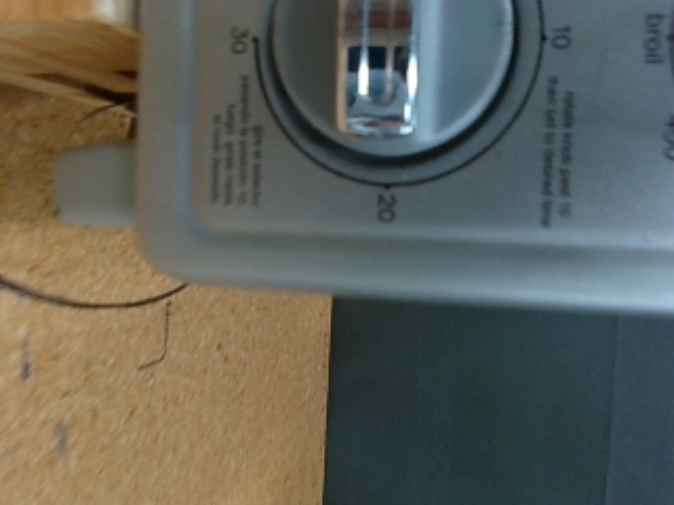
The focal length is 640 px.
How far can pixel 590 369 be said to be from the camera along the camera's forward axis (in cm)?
42.3

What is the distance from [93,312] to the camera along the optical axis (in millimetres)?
213

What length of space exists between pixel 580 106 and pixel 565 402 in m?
0.372

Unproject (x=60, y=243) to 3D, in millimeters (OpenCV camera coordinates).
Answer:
(-87, -2, 196)

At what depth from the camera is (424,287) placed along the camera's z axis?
3.85 inches

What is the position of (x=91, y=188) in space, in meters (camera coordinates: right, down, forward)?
(-0.051, -0.012, 0.129)

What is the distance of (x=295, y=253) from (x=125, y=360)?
0.504ft

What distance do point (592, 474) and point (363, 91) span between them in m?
0.413

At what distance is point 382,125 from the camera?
8.3 cm

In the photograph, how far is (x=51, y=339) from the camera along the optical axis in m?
0.195

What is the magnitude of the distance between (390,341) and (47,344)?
0.300 m

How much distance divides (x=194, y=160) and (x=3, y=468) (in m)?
0.127

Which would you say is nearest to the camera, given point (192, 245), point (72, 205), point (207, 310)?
point (192, 245)

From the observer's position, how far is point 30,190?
183 mm

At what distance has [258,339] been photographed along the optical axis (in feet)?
1.137

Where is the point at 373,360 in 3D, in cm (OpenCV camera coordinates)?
(2.0, 8.1, 46.9)

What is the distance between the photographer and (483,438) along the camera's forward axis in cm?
44.6

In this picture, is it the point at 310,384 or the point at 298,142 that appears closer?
the point at 298,142

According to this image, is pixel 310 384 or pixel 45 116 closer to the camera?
pixel 45 116

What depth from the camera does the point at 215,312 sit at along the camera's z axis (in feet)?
0.976

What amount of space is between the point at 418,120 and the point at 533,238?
0.024 m

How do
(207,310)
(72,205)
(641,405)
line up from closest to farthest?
1. (72,205)
2. (207,310)
3. (641,405)

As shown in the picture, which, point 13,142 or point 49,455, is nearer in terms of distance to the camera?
point 13,142
